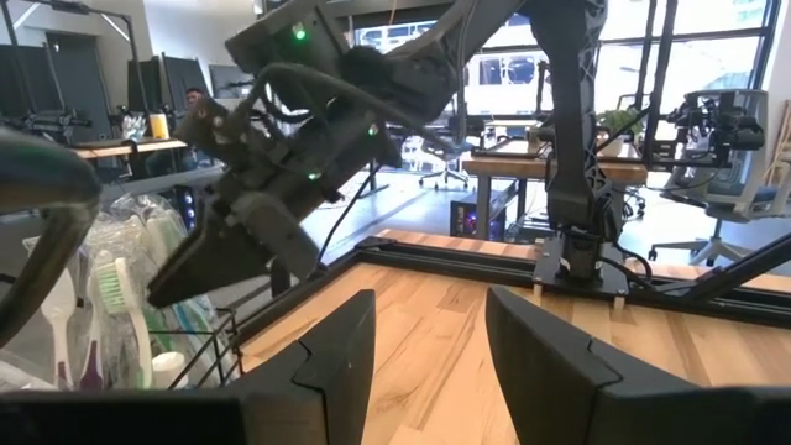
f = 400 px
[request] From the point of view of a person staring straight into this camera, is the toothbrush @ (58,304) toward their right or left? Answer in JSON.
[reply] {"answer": "right"}
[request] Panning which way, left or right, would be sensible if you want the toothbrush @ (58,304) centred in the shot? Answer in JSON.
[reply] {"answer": "left"}
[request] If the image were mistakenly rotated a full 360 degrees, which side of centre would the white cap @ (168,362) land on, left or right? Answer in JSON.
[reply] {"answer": "left"}
